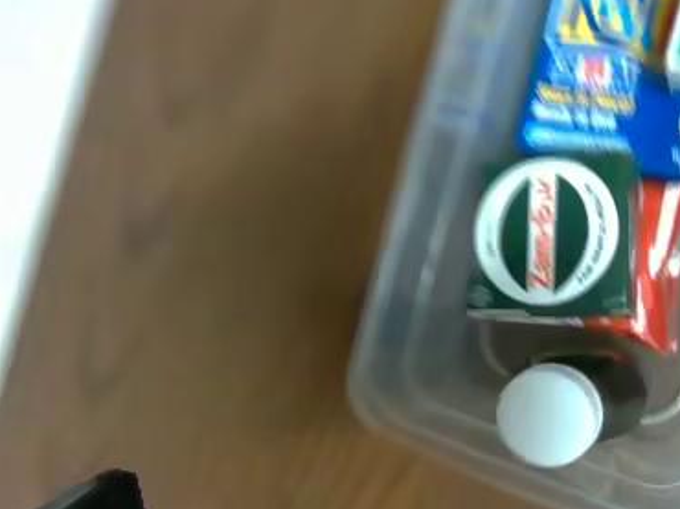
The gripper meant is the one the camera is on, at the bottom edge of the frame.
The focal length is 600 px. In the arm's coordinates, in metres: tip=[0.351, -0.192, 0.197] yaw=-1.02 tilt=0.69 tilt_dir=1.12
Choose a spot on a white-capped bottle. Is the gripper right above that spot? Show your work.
White-capped bottle: at (550, 414)
Going straight down, the gripper lands at: (535, 430)
Gap right in the picture ≈ 0.004 m
Gap up in the picture ≈ 0.005 m
Picture right, in the arm's axes = (cos(yaw), sin(yaw)) = (cos(-1.02), sin(-1.02)) = (0.523, -0.852)
Picture up, in the arm's axes = (-sin(yaw), cos(yaw)) = (0.852, 0.523)
Move = gap right × picture right + gap up × picture up = 0.004 × (0.523, -0.852) + 0.005 × (0.852, 0.523) = (0.006, -0.001) m
Goal = tip + move = (0.351, -0.192) + (0.006, -0.001) = (0.357, -0.193) m
Length of the move = √(0.006² + (-0.001)²) = 0.006 m
Lined up (within 0.02 m)? 0.006 < 0.02, so yes
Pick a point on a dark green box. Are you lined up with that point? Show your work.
Dark green box: at (557, 232)
Going straight down, the gripper lands at: (535, 430)
Gap right in the picture ≈ 0.000 m
Gap up in the picture ≈ 0.068 m
Picture right, in the arm's axes = (cos(yaw), sin(yaw)) = (cos(-1.02), sin(-1.02)) = (0.523, -0.852)
Picture up, in the arm's axes = (-sin(yaw), cos(yaw)) = (0.852, 0.523)
Move = gap right × picture right + gap up × picture up = 0.000 × (0.523, -0.852) + 0.068 × (0.852, 0.523) = (0.058, 0.036) m
Goal = tip + move = (0.351, -0.192) + (0.058, 0.036) = (0.409, -0.156) m
Length of the move = √(0.058² + 0.036²) = 0.068 m
Lined up (within 0.02 m)? 0.068 ≥ 0.02, so no
